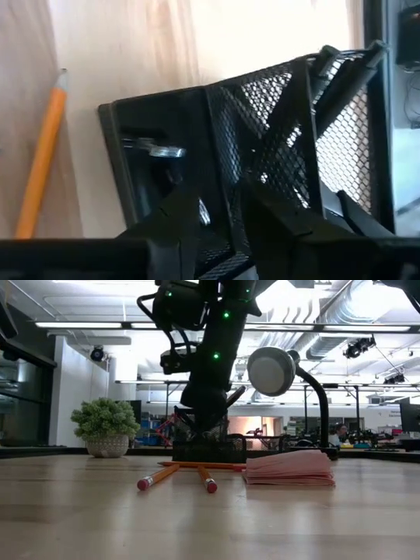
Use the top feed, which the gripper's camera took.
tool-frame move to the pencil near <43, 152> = Left: 9 cm, up: 1 cm, forward: 2 cm.
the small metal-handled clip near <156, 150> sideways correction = Left: 4 cm.
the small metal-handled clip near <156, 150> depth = 15 cm.
